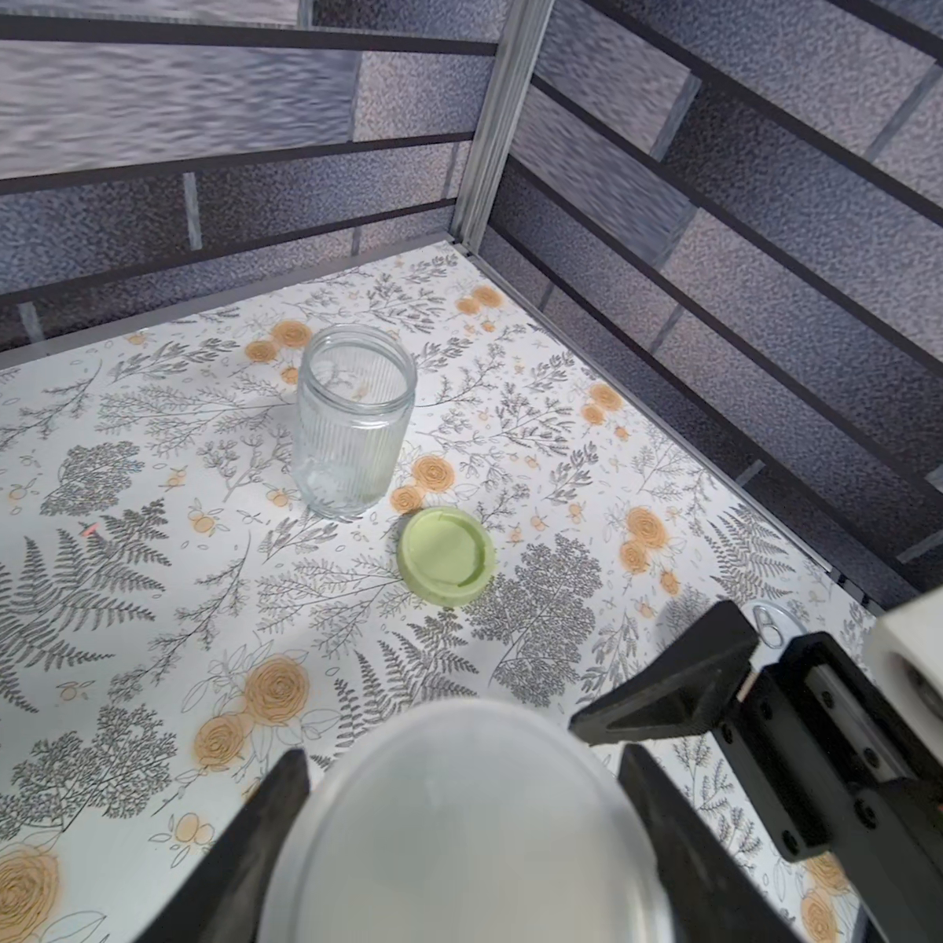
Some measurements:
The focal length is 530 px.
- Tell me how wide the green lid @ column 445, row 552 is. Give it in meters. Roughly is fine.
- Looks like 0.08m.
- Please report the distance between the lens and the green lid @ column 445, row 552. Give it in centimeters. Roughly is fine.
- 44cm, roughly.
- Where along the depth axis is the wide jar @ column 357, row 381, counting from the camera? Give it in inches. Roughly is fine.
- Estimated at 15in.
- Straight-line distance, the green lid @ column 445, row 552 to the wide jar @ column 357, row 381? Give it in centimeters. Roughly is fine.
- That's roughly 15cm.
